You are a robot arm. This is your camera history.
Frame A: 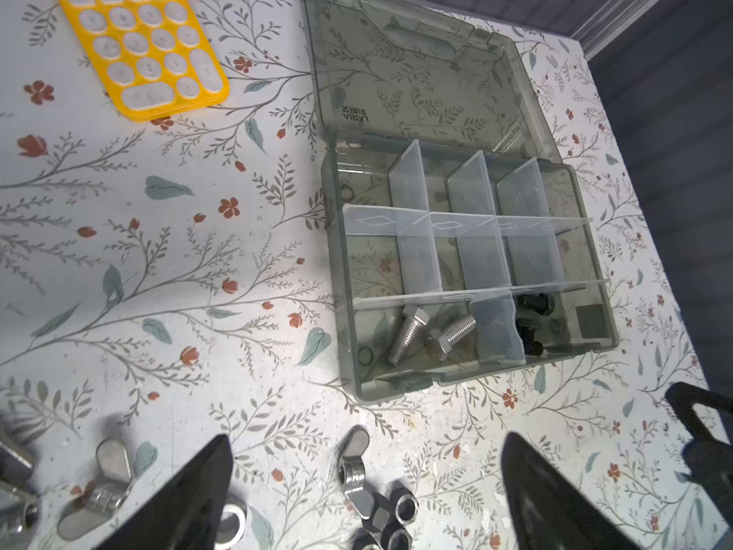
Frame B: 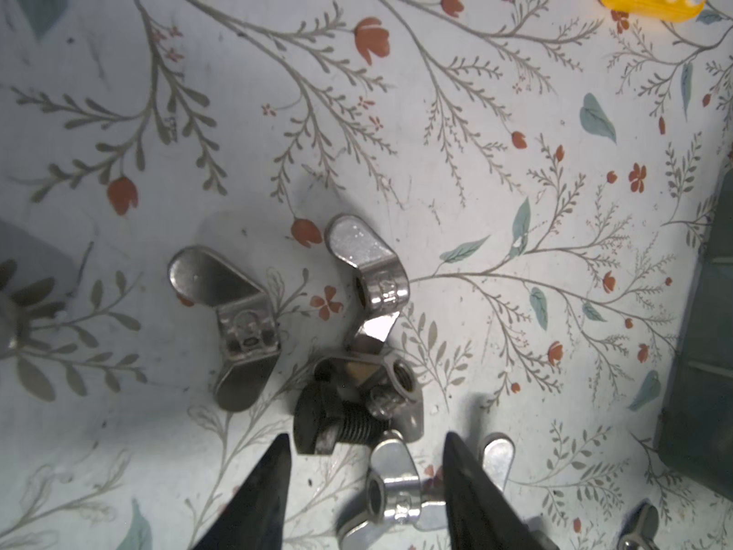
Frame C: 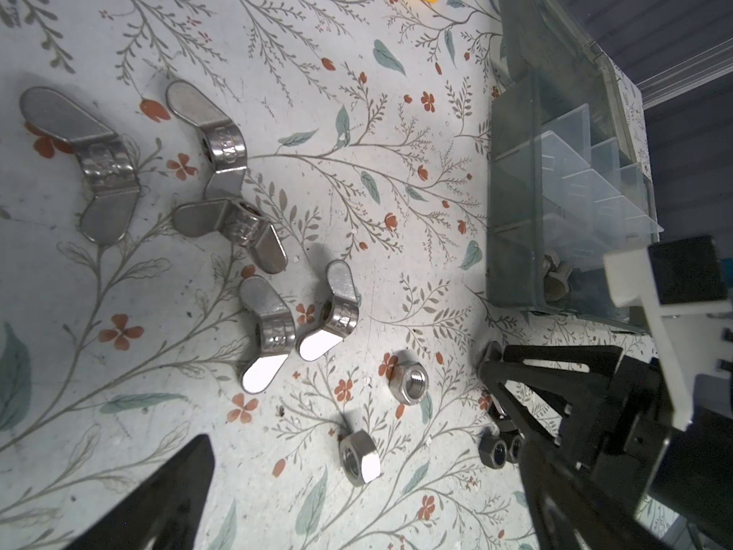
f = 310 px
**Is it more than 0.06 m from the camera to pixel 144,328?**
Yes.

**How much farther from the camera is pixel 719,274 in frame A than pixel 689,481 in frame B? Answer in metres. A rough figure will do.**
0.24 m.

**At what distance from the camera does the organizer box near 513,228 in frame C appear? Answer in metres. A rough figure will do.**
0.26 m.

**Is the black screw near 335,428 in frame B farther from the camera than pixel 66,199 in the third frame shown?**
No.

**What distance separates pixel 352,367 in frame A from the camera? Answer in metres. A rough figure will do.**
0.22 m.

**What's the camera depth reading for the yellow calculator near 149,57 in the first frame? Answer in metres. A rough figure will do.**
0.24 m.

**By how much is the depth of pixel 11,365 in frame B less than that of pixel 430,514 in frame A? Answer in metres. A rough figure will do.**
0.17 m.

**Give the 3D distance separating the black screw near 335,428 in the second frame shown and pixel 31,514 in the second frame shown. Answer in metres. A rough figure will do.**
0.09 m.

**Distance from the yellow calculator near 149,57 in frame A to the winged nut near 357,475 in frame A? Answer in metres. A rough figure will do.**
0.34 m.

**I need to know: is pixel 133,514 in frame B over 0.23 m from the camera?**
No.

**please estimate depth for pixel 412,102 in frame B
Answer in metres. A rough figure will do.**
0.13 m.

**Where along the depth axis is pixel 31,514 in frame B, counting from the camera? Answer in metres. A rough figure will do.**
0.09 m.

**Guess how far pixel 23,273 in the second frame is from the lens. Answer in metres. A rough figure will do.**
0.09 m.

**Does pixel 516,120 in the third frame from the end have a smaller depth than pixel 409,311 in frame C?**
No.

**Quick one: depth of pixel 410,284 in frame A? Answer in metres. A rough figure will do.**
0.28 m.

